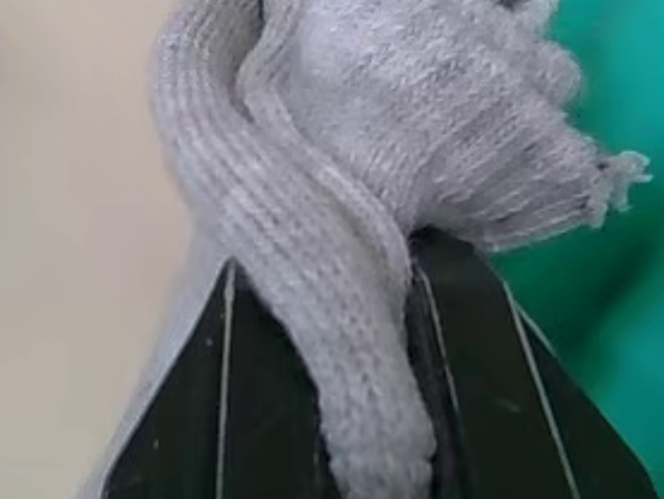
**Question:** How much more distant than the spot at pixel <355, 435> is the spot at pixel <435, 137>? Report lengths in centimeters. A rough figure will do.
**Answer:** 2 centimetres

**Question:** What distance is there between the spot at pixel <518, 37> and the socks at <375, 166>? Report lengths in centimeters. A rough figure will do.
**Answer:** 2 centimetres

**Question:** does the socks at <375, 166> exceed 6 centimetres in distance from the camera
**Answer:** yes

**Question:** Relative to the camera, is the spot at pixel <240, 8> nearer than the spot at pixel <542, 430>?
**Answer:** no

**Question:** Give an estimate of the distance between the spot at pixel <435, 137> and the spot at pixel <516, 358>. Report lengths in centimeters. A rough figure will do.
**Answer:** 2 centimetres

**Question:** Estimate depth: the spot at pixel <463, 101>. Report lengths in centimeters. A rough figure will do.
**Answer:** 8 centimetres

